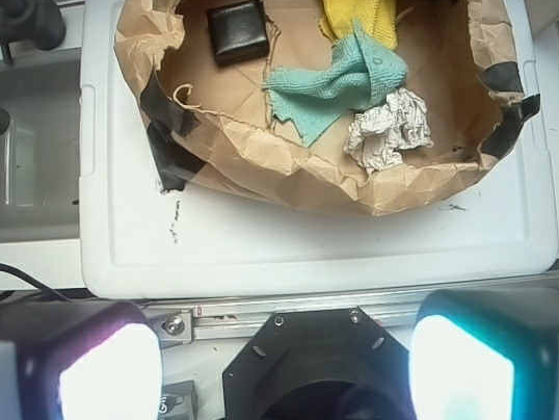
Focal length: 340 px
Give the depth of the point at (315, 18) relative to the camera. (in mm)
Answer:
308mm
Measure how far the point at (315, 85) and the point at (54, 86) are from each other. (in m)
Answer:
0.268m
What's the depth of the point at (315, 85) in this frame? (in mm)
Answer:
271mm
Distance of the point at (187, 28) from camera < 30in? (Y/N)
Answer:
Y
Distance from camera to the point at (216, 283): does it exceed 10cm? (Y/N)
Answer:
Y
